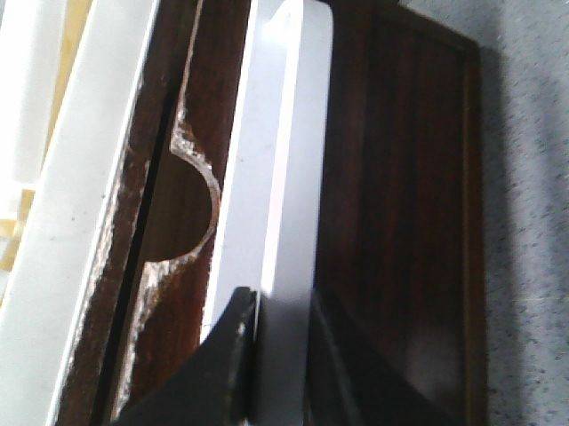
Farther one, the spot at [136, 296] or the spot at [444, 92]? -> spot at [444, 92]
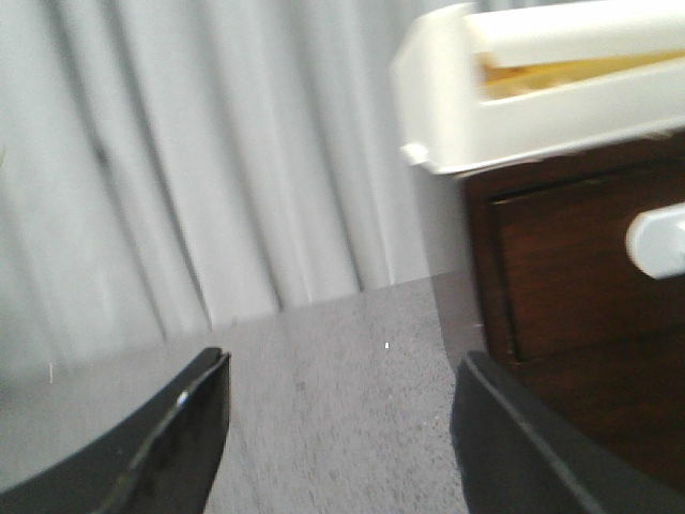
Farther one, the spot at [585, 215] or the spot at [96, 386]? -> spot at [96, 386]
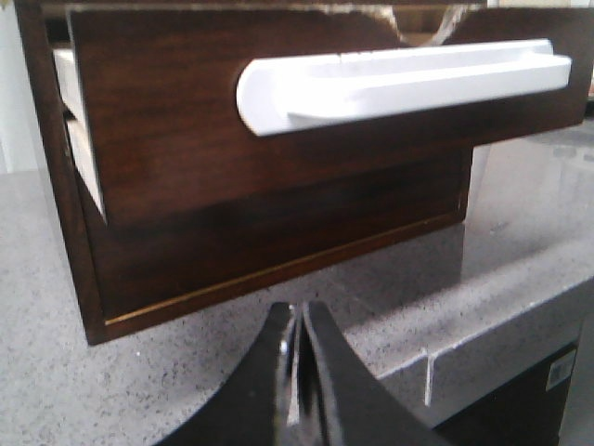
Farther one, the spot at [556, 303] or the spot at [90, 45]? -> spot at [556, 303]
